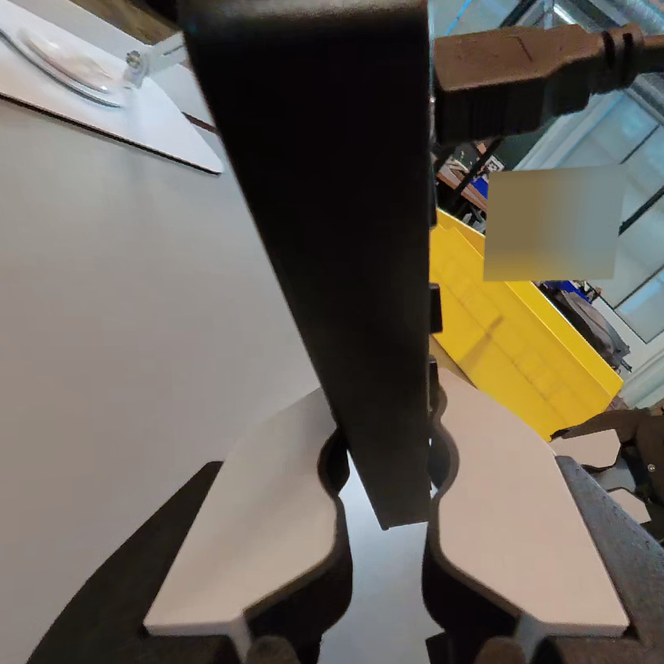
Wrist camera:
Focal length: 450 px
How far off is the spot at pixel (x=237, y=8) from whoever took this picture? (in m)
0.047 m

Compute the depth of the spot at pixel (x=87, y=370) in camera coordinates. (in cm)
21.3 cm

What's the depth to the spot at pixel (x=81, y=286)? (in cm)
25.3 cm

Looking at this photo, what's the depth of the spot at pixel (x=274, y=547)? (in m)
0.071 m

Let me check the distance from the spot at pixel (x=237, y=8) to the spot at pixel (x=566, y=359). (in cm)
45.1 cm

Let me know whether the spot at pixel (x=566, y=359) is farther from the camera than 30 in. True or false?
false

